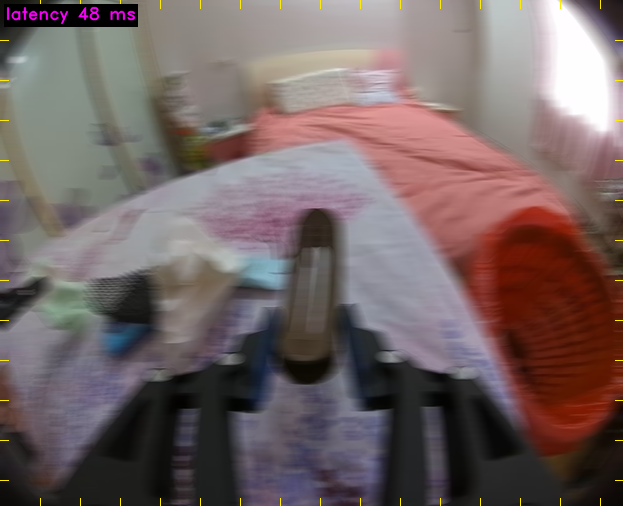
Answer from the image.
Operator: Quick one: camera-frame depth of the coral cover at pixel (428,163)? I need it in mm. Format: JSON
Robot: {"answer_mm": 879}
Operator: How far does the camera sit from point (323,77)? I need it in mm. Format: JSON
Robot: {"answer_mm": 1627}
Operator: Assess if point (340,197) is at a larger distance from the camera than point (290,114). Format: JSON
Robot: {"answer": false}
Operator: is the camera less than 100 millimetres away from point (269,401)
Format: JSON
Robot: {"answer": false}
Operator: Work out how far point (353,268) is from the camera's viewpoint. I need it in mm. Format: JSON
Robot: {"answer_mm": 198}
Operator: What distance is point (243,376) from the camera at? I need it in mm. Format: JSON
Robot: {"answer_mm": 69}
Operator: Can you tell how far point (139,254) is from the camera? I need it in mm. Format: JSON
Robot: {"answer_mm": 264}
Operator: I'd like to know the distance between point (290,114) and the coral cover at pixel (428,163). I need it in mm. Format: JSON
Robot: {"answer_mm": 1277}
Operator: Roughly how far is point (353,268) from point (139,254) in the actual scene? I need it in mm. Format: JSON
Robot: {"answer_mm": 273}
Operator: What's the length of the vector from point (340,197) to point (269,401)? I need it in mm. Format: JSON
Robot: {"answer_mm": 227}
